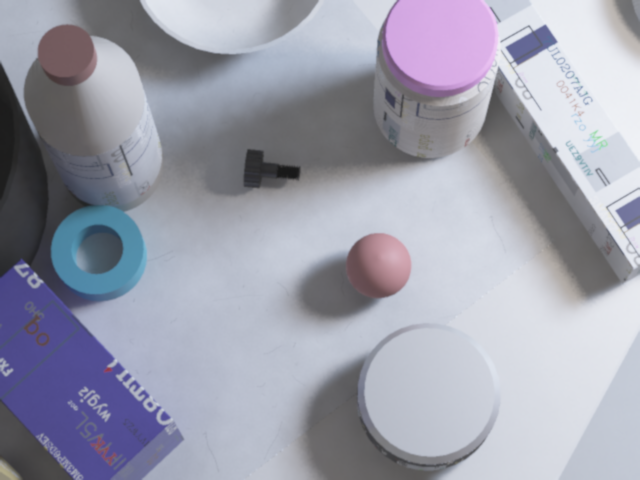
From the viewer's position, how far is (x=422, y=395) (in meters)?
0.977

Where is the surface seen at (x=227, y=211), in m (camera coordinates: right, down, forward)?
(-0.059, -0.018, 1.045)

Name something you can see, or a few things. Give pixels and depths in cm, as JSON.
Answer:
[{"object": "bottle", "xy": [94, 119], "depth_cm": 90.6}, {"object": "jar", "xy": [435, 74], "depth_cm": 94.0}]

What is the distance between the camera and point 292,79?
1.069 m

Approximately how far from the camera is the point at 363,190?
1.048m

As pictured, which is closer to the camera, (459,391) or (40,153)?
(459,391)

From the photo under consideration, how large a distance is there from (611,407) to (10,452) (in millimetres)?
868

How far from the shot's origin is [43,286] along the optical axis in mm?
959

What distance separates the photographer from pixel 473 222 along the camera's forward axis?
41.02 inches

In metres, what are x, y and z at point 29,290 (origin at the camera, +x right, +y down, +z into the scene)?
(-0.168, 0.029, 0.958)

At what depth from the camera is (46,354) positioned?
3.110ft

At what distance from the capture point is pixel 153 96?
1.067m

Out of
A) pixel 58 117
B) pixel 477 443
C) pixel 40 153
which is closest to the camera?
pixel 58 117

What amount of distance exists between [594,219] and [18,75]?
14.97 inches

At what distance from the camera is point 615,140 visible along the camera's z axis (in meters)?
1.016

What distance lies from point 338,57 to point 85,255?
0.680 ft

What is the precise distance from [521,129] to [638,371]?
2.412 feet

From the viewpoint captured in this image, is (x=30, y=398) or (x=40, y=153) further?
(x=40, y=153)
